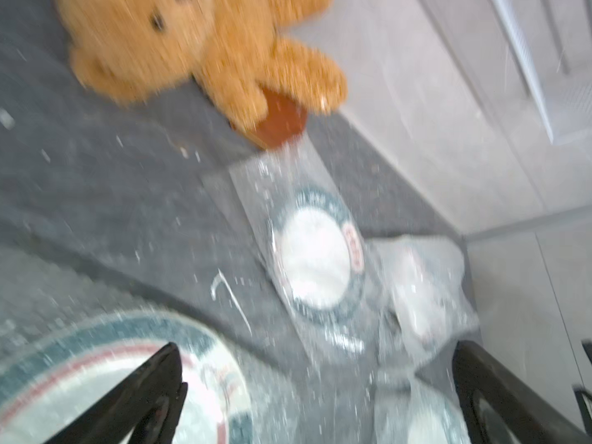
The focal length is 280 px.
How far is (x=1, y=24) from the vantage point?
0.783 feet

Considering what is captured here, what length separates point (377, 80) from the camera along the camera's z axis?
51.8 centimetres

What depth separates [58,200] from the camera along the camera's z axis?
0.764 ft

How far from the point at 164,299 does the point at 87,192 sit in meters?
0.105

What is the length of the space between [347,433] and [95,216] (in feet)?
1.142

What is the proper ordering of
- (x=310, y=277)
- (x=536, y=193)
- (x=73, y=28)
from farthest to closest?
(x=536, y=193) > (x=310, y=277) > (x=73, y=28)

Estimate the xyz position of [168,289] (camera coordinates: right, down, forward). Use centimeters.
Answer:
(-11.3, 5.7, 26.4)

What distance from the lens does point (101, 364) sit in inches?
8.74

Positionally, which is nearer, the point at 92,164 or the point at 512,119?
the point at 92,164

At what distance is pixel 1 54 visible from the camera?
23.4 cm

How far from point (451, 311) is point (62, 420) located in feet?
1.926

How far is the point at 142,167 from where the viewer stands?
0.280m

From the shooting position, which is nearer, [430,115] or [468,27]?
[468,27]

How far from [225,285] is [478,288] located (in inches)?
32.82

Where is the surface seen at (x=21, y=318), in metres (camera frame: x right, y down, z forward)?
(-0.181, 0.060, 0.204)

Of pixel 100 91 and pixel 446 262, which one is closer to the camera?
pixel 100 91

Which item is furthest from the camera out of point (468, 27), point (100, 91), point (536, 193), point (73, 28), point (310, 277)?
point (536, 193)

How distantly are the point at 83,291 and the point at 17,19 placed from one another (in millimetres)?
221

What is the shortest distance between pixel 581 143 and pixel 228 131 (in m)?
0.728

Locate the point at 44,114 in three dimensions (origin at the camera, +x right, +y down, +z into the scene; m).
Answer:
(-0.205, -0.083, 0.242)

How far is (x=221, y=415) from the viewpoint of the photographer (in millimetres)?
262

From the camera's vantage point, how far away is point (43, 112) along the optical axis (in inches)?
9.52

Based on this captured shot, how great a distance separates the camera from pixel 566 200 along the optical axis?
0.680 m
